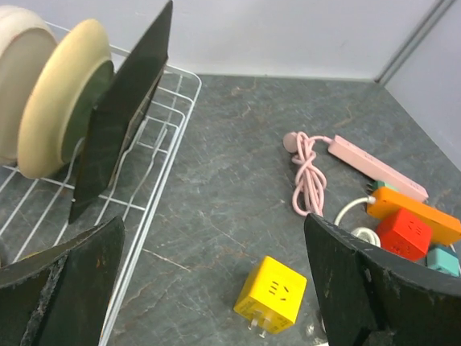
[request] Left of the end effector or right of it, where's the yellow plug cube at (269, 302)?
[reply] My answer: right.
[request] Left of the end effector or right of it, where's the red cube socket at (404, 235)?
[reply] My answer: right.
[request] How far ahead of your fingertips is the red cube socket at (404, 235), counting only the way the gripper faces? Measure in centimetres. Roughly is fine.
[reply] The red cube socket at (404, 235) is 16 centimetres ahead.
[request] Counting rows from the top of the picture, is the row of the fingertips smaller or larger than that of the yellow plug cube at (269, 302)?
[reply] The row number is smaller for the fingertips.
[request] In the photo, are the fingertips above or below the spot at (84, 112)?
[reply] In the photo, the fingertips are below the spot at (84, 112).
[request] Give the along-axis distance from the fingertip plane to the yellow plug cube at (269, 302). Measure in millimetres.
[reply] The yellow plug cube at (269, 302): 39 millimetres.
